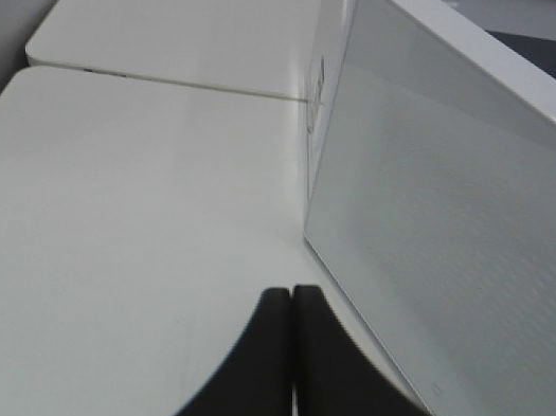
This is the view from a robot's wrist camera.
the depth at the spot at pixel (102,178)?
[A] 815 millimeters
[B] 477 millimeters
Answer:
B
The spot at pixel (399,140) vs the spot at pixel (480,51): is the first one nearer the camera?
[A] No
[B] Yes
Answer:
A
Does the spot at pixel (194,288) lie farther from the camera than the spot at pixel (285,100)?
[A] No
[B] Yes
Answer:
A
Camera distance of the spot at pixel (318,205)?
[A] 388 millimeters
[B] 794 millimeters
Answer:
A
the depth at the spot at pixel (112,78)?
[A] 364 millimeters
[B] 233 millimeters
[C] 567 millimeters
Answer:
C
